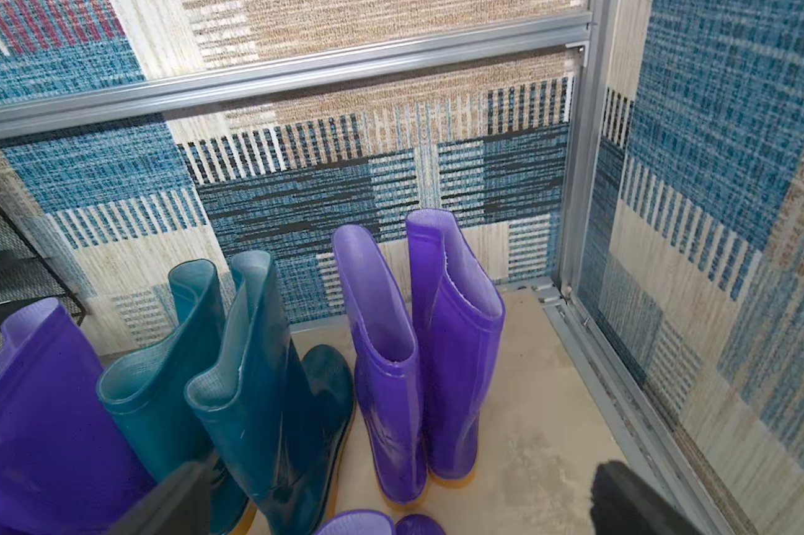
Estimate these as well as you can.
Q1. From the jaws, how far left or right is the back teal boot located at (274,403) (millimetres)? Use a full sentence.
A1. The side-to-side move that centers the gripper on the back teal boot located at (274,403) is 108 mm to the left.

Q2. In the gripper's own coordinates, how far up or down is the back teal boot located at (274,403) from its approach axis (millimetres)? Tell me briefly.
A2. It's 171 mm down.

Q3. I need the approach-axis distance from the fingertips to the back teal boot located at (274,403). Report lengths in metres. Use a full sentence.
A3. The gripper's remaining advance to be level with the back teal boot located at (274,403) is 0.196 m.

